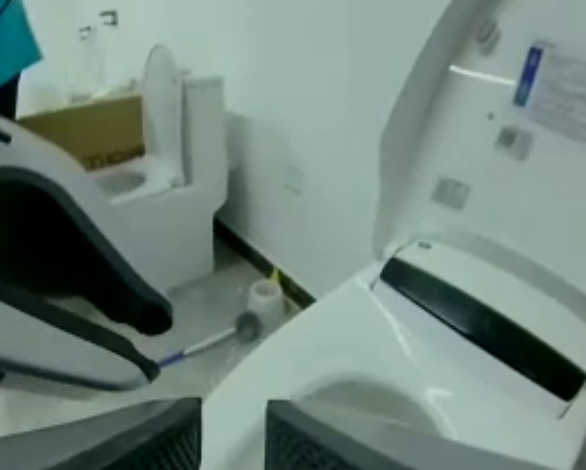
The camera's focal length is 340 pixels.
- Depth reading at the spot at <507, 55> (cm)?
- Approx. 40.2 cm.
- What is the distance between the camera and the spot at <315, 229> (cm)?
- Approx. 99.4 cm.
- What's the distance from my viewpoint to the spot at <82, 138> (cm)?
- Approx. 115.9 cm.
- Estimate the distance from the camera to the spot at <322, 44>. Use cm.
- Approx. 76.6 cm.
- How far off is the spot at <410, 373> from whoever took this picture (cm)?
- Approx. 42.6 cm.
